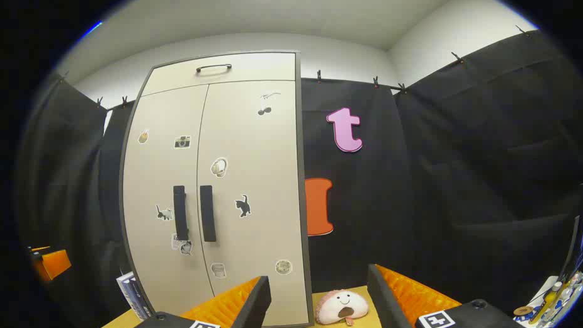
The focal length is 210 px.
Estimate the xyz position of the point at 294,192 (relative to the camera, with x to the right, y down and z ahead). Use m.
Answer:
(0.009, 0.092, 0.561)

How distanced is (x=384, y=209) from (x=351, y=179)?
29.7 centimetres

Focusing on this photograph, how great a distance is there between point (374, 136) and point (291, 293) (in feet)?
3.533

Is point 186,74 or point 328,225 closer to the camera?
point 186,74

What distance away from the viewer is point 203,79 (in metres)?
0.592

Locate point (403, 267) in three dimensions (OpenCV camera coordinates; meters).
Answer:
(0.687, 0.711, 0.948)

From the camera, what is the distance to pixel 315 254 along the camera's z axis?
3.254 feet

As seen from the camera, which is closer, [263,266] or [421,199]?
[263,266]

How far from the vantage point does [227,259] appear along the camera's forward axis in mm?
506

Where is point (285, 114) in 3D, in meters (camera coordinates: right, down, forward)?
(-0.021, -0.175, 0.607)

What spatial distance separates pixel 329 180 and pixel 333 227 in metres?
0.295

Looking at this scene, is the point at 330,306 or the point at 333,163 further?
the point at 333,163

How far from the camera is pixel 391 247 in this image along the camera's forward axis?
102.3cm

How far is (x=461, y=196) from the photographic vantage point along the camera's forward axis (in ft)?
2.170

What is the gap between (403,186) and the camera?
1100 mm

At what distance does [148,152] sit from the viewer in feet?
1.729

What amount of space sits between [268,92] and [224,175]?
1.067 ft

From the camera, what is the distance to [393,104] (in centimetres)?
119.5

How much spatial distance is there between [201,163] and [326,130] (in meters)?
0.795

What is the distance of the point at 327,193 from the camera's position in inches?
42.29

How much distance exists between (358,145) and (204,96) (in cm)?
90.1
